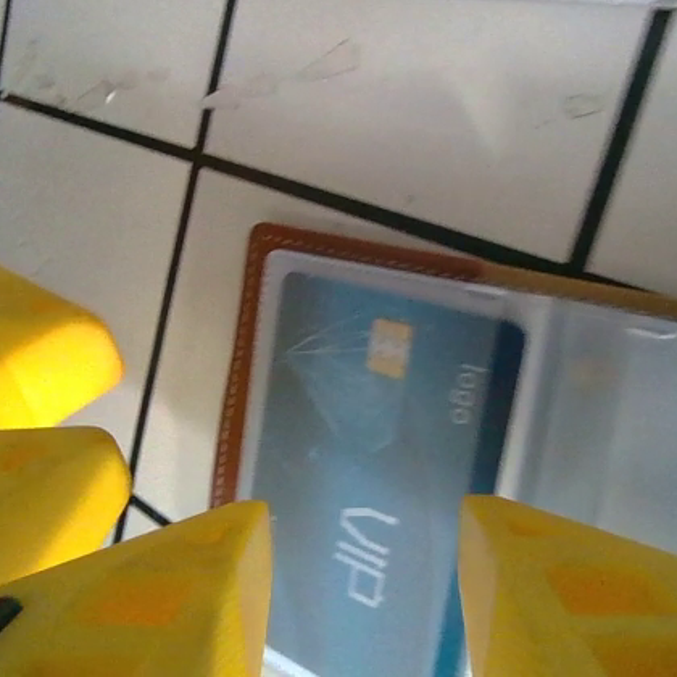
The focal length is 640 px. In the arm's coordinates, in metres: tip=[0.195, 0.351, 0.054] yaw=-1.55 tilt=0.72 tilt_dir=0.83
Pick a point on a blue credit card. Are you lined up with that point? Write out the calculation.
Blue credit card: pixel (389, 390)
Going straight down, the gripper lands at: (453, 479)
Offset right in the picture ≈ -0.014 m
Offset up in the picture ≈ 0.015 m
Picture right, in the arm's axes = (cos(yaw), sin(yaw)) = (cos(-1.55), sin(-1.55)) = (0.021, -1.000)
Picture up, in the arm's axes = (-sin(yaw), cos(yaw)) = (1.000, 0.021)
Move = offset right × picture right + offset up × picture up = -0.014 × (0.021, -1.000) + 0.015 × (1.000, 0.021) = (0.015, 0.014) m
Target = tip + move = (0.195, 0.351) + (0.015, 0.014) = (0.210, 0.365) m
Distance to move = √(0.015² + 0.014²) = 0.021 m
Lined up (within 0.02 m)? 0.021 ≥ 0.02, so no
